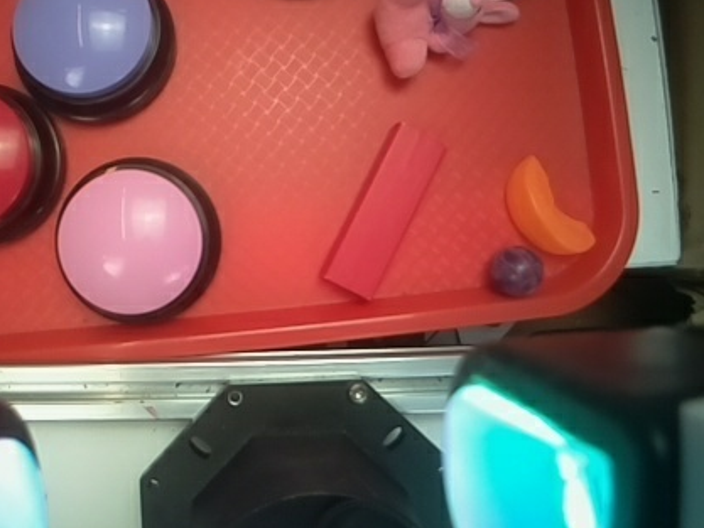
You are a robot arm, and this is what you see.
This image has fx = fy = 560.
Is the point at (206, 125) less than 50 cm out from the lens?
Yes.

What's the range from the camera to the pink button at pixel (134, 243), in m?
0.253 m.

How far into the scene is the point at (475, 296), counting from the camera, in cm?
31.1 cm.

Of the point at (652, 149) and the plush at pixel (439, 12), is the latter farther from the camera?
No.

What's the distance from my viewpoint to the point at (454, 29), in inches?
11.5 in.

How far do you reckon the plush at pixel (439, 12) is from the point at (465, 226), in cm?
11.3 cm.

